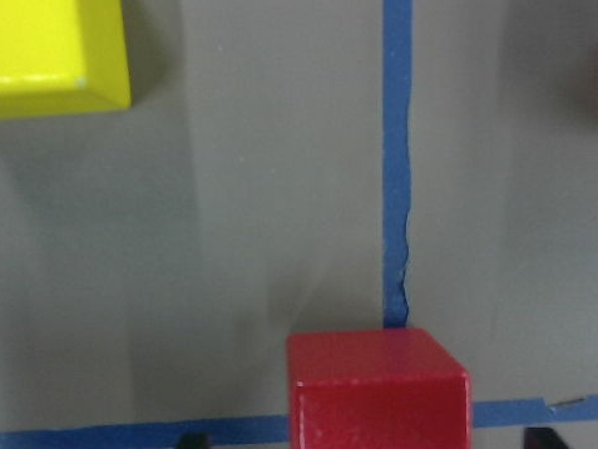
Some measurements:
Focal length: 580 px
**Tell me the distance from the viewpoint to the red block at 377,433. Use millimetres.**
156 millimetres, roughly.

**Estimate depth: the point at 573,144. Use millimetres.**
Roughly 198 millimetres.

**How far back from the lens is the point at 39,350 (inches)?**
Around 7.7 inches.

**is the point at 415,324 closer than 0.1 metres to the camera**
nope

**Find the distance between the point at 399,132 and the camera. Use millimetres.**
195 millimetres.

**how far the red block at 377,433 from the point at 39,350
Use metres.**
About 0.116 metres.

